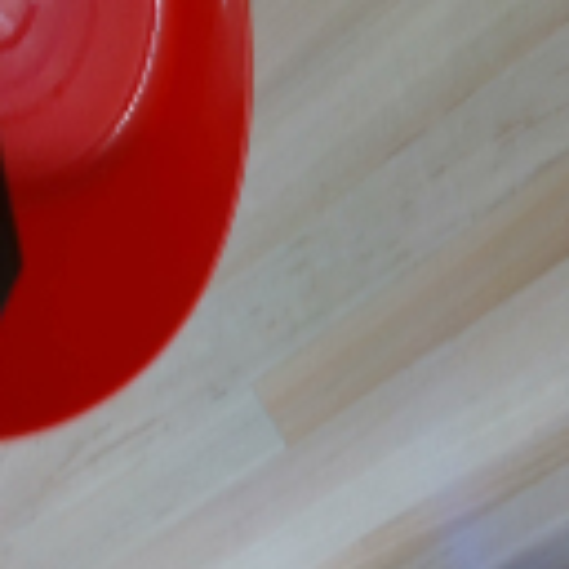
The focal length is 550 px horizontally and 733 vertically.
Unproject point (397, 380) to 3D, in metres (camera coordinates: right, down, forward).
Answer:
(0.045, 0.029, 0.219)

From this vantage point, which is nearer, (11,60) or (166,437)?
(11,60)

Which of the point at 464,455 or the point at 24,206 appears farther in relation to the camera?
the point at 464,455

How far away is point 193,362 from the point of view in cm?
18.9

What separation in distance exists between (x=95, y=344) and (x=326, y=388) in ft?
0.34

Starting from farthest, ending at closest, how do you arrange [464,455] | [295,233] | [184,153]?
[464,455], [295,233], [184,153]

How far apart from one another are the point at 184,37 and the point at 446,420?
0.562 feet

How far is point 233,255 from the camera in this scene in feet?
0.57

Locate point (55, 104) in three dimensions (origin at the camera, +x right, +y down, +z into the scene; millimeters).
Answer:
(-57, -33, 137)

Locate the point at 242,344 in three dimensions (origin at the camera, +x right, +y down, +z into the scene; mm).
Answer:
(-15, 16, 191)

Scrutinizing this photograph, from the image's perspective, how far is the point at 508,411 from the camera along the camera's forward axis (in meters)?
0.25

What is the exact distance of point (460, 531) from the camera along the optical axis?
0.29 m

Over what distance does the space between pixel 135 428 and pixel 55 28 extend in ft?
0.35

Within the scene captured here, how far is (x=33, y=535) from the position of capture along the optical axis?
0.21 meters

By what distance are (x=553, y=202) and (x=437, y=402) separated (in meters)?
0.08

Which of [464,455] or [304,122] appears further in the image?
[464,455]

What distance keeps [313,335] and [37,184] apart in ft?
0.32

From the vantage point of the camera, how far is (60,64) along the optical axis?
135 millimetres

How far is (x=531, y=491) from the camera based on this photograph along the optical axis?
0.936 ft

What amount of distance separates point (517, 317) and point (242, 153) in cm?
15.0

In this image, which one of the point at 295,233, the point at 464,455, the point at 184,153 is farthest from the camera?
the point at 464,455

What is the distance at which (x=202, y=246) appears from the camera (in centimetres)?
12.2

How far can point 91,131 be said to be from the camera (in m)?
0.14
